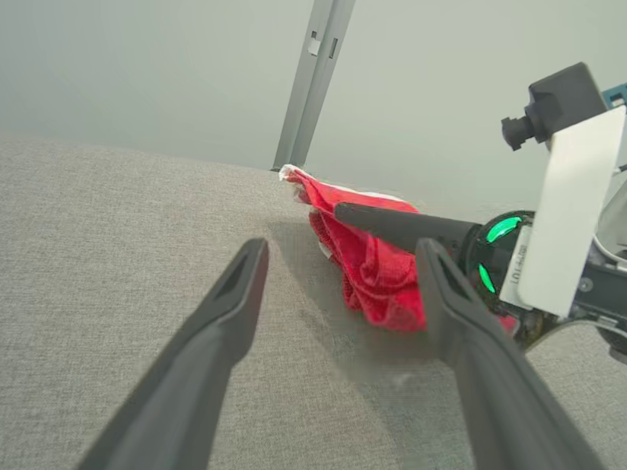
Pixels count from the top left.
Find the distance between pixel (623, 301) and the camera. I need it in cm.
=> 13.3
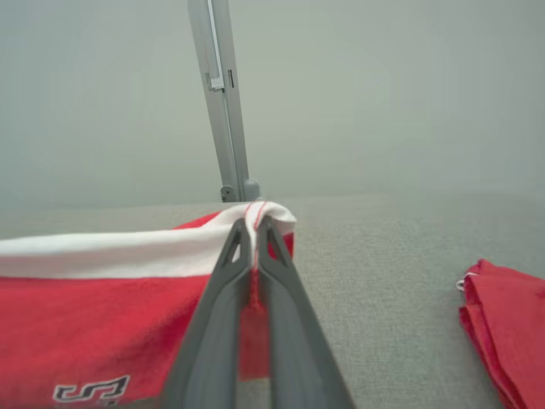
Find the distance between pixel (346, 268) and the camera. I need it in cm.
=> 28.6
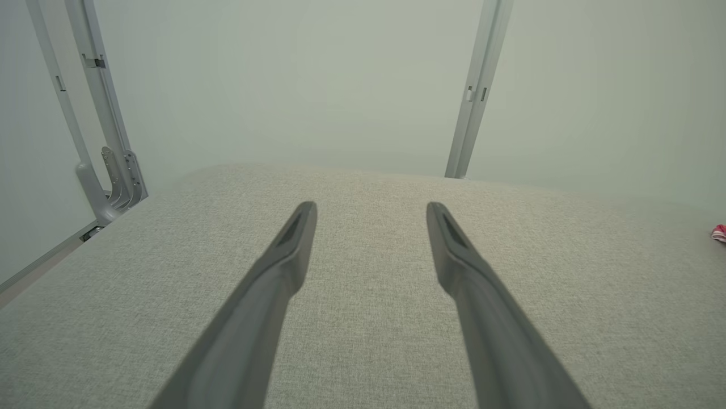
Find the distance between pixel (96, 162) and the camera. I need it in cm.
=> 80.1
